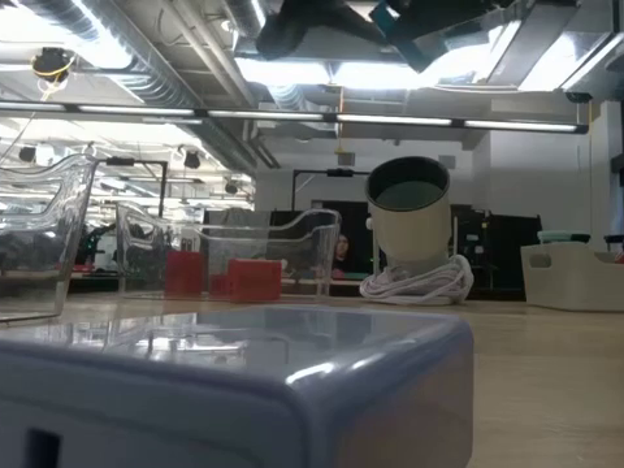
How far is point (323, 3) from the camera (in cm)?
35.0
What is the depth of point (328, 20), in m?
0.356
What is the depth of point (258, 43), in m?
0.379
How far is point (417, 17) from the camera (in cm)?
32.3
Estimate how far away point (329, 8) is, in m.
0.350
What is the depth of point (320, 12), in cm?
35.2
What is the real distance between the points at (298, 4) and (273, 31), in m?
0.031
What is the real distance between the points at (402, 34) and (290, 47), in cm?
13.8
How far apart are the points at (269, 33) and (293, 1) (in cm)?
3.3
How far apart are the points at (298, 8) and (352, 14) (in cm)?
4.7
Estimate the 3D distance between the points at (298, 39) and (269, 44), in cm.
5.5
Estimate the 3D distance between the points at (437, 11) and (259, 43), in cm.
16.2
